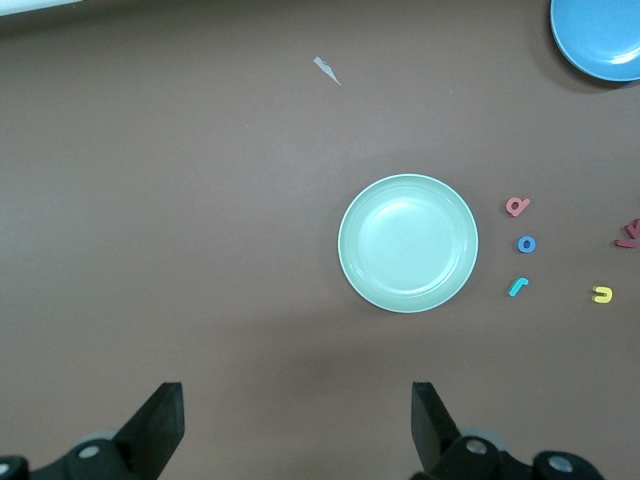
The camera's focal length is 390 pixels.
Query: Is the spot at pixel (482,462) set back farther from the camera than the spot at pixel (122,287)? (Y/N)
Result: N
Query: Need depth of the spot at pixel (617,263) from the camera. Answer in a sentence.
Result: That's 56.3 cm.
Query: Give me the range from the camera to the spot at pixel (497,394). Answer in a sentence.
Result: The camera is 58.3 cm from the spot at pixel (497,394).
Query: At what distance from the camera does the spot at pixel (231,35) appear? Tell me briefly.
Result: Close to 56.2 cm.
